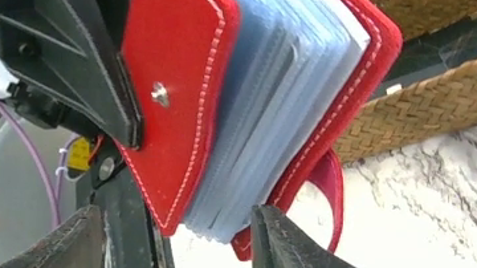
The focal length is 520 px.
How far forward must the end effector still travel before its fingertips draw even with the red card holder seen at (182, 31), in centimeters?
approx. 2.8 centimeters
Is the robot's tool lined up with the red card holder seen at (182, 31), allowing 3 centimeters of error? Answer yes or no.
no
